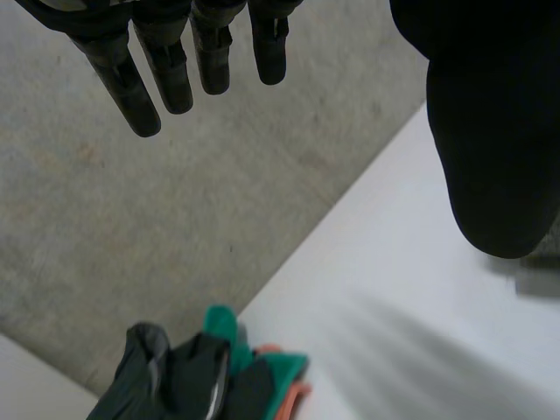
The camera depth at the spot at pixel column 18, row 241 is 58cm.
The camera depth at the spot at pixel column 112, row 136 is 61cm.
The camera depth at the spot at pixel column 11, row 290 is 58cm.
The camera depth at the spot at pixel column 11, row 304 is 58cm.
The camera depth at the spot at pixel column 21, row 275 is 58cm.
The camera depth at the spot at pixel column 35, row 213 is 58cm.
